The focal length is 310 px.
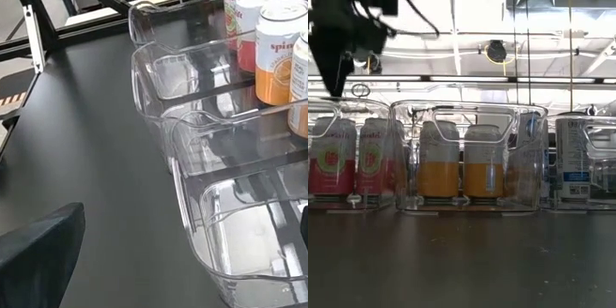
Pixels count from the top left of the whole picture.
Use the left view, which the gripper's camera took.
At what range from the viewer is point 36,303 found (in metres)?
0.076

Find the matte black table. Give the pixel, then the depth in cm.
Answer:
(81,179), 42.2 cm

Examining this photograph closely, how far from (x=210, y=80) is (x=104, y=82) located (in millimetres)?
209

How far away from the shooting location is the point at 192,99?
0.479 meters

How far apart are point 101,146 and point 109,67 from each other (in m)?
0.243

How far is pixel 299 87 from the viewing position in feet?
1.055

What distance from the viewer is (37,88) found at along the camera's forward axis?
0.646m

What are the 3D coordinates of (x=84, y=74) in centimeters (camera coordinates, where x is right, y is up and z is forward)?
(-14.2, 16.3, 63.8)

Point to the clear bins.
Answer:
[239,235]

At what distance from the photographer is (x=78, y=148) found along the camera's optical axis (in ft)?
1.550

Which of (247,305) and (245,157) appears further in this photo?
(245,157)

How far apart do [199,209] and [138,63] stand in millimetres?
210

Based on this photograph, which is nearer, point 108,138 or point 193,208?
point 193,208

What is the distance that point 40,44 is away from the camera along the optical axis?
0.717 m

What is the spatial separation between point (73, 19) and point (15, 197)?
63.8cm

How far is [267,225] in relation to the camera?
30.4 cm

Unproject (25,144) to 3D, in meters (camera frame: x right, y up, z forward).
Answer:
(-0.213, 0.016, 0.515)

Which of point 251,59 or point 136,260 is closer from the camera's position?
point 136,260

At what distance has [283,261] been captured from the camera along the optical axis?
0.275 m
